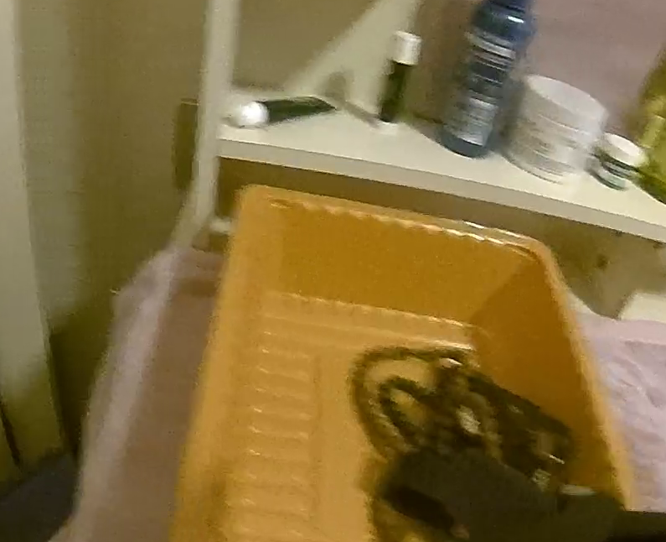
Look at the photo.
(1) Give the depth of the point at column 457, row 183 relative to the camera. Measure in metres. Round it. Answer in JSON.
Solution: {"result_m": 0.41}
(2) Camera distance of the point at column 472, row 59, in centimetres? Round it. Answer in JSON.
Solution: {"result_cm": 40}
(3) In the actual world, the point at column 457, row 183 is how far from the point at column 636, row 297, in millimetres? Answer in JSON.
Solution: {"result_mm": 255}
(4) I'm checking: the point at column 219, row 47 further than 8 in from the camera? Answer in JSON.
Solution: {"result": true}
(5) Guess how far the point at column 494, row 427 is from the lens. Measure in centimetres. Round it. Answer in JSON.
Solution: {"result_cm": 34}
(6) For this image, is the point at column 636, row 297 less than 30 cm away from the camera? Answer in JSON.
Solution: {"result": false}
